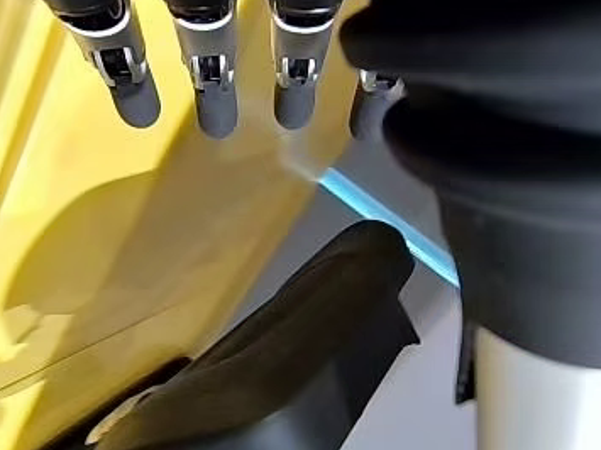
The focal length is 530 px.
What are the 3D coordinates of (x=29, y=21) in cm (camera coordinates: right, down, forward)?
(-9.4, -7.1, 17.8)

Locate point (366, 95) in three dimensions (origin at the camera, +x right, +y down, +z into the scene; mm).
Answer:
(18, -37, 156)

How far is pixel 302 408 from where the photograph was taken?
0.775 ft

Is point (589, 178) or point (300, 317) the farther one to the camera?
point (300, 317)

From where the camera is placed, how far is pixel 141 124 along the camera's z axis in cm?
16.1

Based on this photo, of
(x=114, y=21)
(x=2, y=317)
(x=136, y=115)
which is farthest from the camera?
(x=2, y=317)

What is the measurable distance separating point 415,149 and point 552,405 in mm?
43

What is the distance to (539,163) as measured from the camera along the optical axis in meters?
0.058

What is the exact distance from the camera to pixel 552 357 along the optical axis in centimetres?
7.4

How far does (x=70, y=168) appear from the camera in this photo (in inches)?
9.55

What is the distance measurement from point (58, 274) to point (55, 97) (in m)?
0.125

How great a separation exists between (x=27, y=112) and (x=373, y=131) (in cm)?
13.5

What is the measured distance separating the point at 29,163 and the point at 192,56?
0.114 m

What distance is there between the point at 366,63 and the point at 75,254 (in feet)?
0.880

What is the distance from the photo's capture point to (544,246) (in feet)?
0.209

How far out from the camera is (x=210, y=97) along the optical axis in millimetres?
160

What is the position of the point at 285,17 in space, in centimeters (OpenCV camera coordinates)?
(-0.4, -5.3, 13.9)

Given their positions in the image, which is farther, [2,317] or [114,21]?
[2,317]

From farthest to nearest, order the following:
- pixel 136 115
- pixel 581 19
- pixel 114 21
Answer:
pixel 136 115
pixel 114 21
pixel 581 19

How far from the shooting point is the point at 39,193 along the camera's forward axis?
23.5 cm

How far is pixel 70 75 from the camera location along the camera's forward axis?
8.14 inches

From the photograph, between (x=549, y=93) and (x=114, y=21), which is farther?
(x=114, y=21)
